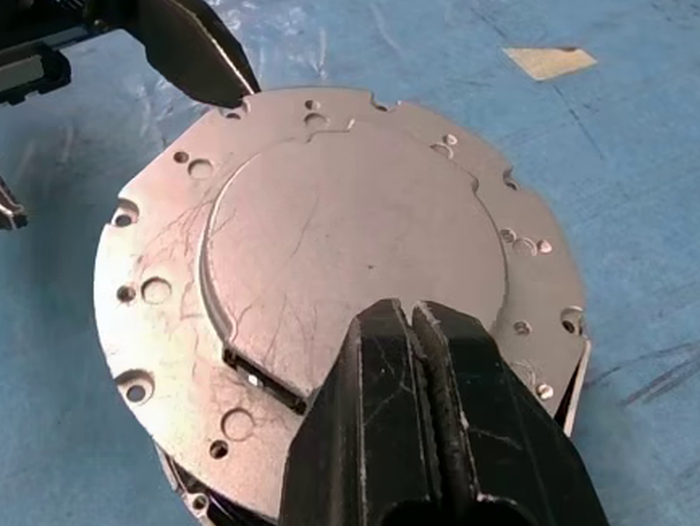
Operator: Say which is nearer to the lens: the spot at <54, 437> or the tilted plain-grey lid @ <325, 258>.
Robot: The tilted plain-grey lid @ <325, 258> is in front.
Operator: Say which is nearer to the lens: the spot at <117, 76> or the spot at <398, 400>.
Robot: The spot at <398, 400> is in front.
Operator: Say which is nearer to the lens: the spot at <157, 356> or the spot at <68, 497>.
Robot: The spot at <157, 356> is in front.
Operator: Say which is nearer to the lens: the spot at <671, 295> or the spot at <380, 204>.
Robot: The spot at <380, 204> is in front.
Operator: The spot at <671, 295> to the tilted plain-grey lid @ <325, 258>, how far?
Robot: ~10.5 centimetres
